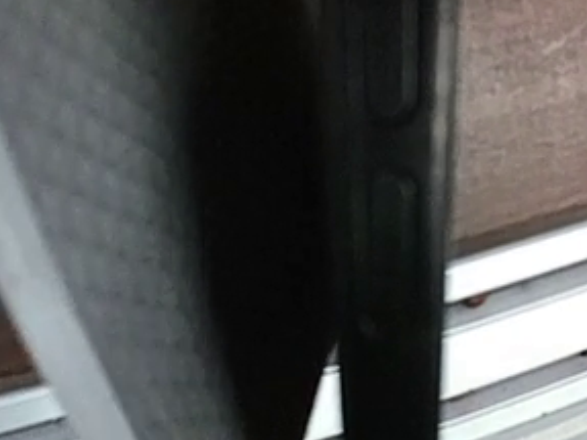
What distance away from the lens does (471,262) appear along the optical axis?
0.159 meters

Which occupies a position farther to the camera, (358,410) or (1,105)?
(358,410)

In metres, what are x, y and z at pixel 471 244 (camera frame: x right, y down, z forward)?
(0.042, 0.006, 0.159)

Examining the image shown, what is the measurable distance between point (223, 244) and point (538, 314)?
5.10 inches

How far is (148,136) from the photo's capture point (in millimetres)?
50

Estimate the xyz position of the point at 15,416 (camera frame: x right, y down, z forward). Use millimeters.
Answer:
(-69, 46, 154)

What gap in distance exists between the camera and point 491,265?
160 millimetres

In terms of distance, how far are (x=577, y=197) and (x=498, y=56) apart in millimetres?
43

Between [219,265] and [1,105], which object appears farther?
[219,265]

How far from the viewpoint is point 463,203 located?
15.3cm

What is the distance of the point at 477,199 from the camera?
0.504 ft

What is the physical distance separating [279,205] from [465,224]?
0.298 ft

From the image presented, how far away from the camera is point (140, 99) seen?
1.92 inches

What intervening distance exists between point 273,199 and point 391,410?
0.090 feet

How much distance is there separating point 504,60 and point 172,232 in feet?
0.361

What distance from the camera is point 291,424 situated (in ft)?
0.232

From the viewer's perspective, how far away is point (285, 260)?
0.247 feet

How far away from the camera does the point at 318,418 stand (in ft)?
0.554

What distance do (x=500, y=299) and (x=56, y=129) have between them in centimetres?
14.4

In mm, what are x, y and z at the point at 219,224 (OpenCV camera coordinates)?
(-6, 0, 60)
